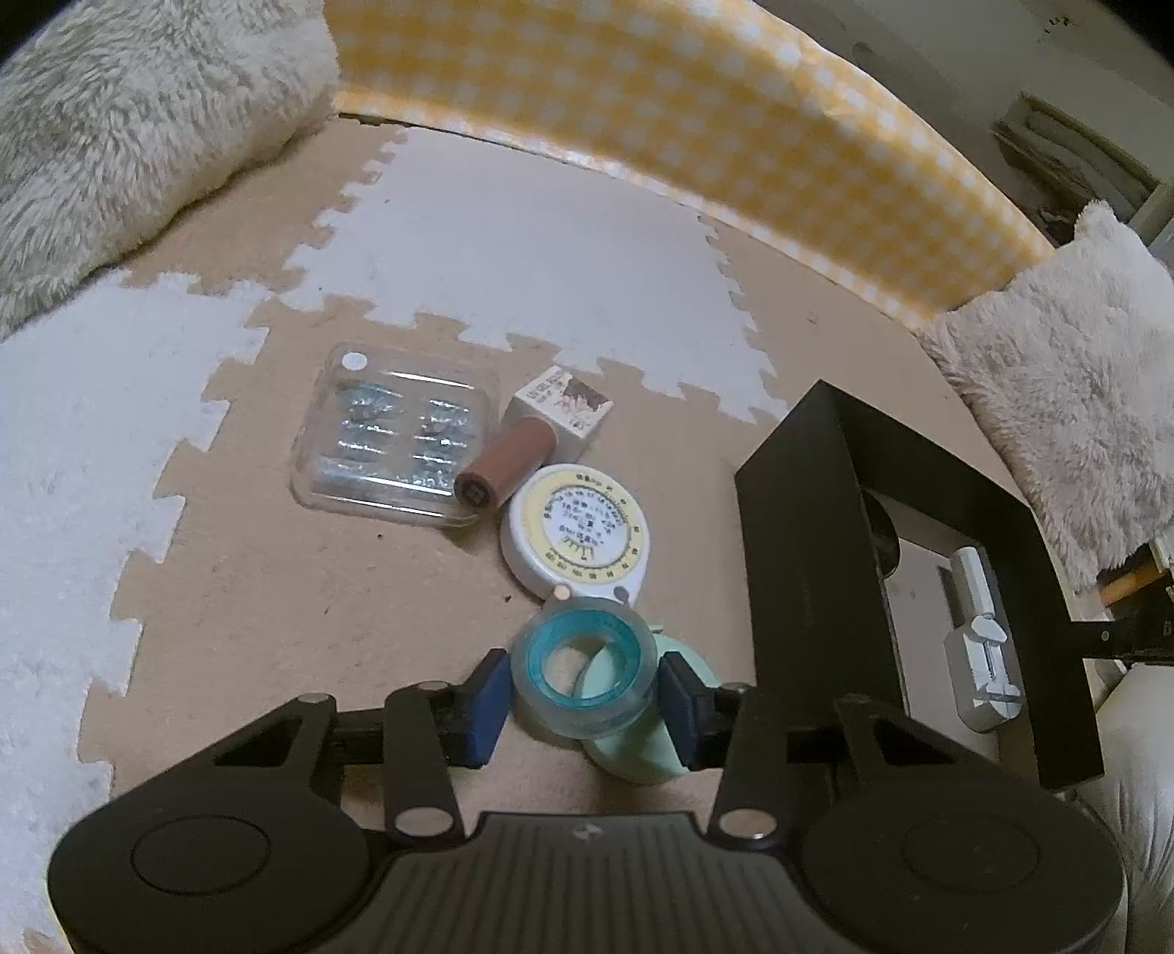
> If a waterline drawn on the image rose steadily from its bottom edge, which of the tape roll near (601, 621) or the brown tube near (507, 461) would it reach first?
the tape roll
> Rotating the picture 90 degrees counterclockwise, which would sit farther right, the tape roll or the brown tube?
the tape roll
